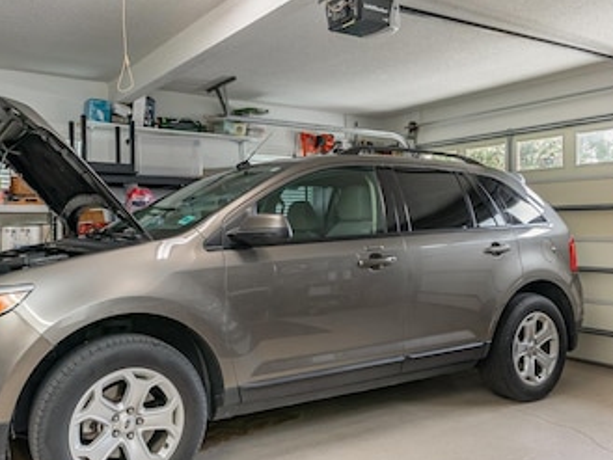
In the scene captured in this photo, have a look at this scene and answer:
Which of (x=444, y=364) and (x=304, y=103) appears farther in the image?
(x=304, y=103)

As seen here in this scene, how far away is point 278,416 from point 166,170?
9.67 ft

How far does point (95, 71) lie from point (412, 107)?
3.78 metres

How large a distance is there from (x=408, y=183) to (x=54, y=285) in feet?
6.83

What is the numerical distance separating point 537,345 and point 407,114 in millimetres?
4121

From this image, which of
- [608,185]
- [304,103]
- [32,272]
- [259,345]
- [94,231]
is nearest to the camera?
[32,272]

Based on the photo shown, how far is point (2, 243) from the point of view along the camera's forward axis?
4.80m

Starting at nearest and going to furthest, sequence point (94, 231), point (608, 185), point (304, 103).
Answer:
point (94, 231), point (608, 185), point (304, 103)

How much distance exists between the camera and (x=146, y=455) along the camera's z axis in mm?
2357

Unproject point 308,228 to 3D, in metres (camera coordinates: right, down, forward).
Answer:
(0.00, -0.01, 2.97)

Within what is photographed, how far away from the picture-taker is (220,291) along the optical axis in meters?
2.56

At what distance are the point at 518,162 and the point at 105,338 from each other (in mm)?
4944

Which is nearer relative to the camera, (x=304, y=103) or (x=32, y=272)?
(x=32, y=272)

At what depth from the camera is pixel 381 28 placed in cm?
330

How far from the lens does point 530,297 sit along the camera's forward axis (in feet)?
12.5

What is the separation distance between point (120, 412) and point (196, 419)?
1.11 ft

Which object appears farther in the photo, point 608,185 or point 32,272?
point 608,185

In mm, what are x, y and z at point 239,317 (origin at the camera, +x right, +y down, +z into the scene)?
(-318, 412, 2602)

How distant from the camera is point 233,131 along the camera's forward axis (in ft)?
19.6

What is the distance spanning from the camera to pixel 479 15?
4.09 m

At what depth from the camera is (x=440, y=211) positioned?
347 centimetres

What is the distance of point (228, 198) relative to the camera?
112 inches

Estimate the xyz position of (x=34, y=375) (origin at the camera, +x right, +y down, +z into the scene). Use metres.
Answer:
(-1.13, 0.60, 2.26)
